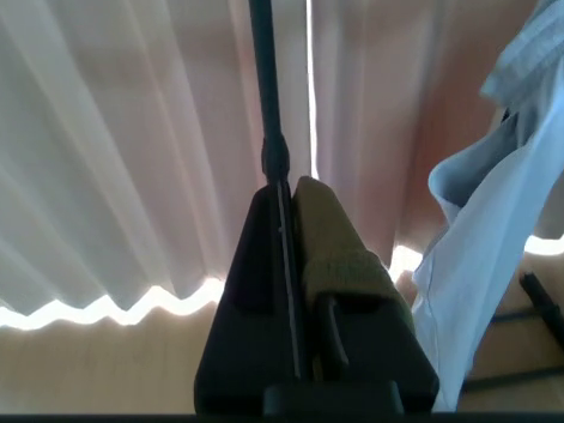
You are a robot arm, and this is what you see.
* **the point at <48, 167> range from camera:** 32.0 inches
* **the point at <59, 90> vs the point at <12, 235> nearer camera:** the point at <59, 90>
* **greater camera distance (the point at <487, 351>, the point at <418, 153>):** the point at <487, 351>
